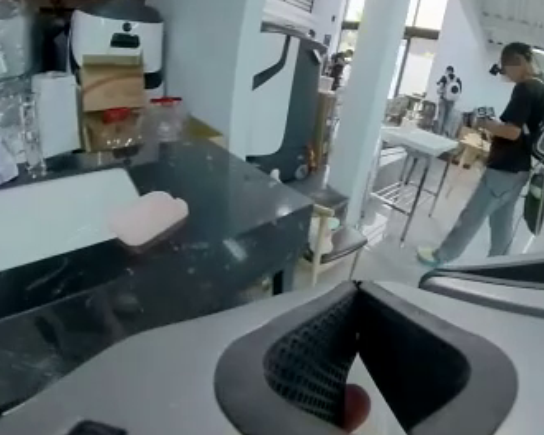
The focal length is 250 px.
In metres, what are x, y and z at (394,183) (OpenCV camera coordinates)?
(1.281, -0.329, 2.392)

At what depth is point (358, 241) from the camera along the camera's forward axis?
119.3 centimetres

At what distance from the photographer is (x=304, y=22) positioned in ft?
21.238

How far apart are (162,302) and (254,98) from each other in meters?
1.295

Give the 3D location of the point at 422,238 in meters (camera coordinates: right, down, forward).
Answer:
(1.269, 0.228, 1.901)

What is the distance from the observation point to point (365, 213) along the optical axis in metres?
2.186

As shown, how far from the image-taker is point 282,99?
59.30 inches

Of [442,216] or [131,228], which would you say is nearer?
[131,228]

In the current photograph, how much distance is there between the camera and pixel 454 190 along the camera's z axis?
8.860ft

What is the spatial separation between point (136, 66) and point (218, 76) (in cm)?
45.5

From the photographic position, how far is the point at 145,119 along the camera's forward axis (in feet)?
4.104

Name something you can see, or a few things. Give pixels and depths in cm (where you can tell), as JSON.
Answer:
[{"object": "white appliance", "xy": [117, 46]}, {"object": "white pillar", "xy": [379, 56], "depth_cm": 124.2}, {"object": "white mat", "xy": [25, 226]}, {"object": "dark marble table", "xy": [215, 198], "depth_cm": 53.3}, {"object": "black shirt", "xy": [503, 162]}, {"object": "cardboard box", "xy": [109, 99]}]

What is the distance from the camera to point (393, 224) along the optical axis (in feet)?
6.776

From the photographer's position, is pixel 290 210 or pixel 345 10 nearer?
pixel 290 210

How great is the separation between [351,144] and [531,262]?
1.686 m

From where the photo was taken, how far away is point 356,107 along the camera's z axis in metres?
1.497

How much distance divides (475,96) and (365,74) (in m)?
4.806

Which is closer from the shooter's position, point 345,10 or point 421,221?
point 421,221
